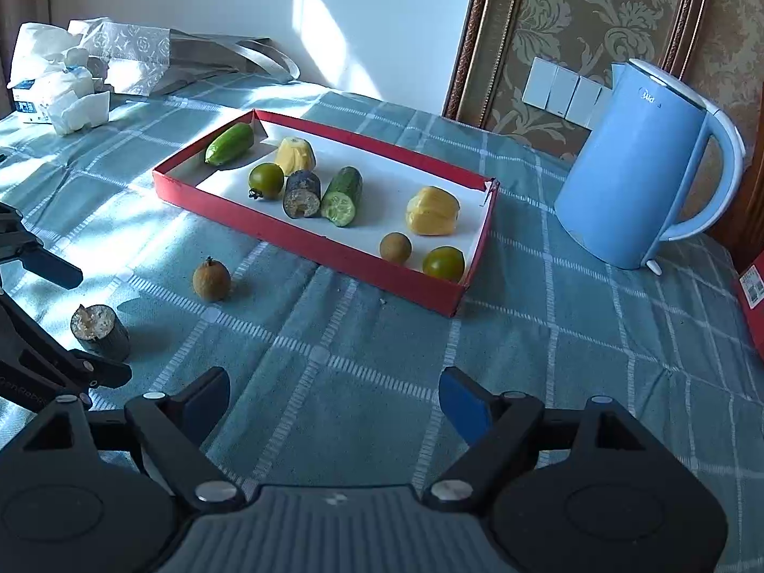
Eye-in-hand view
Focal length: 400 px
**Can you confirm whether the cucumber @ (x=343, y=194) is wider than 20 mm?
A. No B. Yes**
B.

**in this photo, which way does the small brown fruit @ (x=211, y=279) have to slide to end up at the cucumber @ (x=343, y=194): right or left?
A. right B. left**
A.

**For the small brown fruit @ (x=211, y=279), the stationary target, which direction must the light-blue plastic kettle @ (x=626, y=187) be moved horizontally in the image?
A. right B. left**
B.

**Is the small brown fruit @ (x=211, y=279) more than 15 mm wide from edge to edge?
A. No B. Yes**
B.

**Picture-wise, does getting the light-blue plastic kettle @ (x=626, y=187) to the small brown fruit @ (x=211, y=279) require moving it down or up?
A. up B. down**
B.

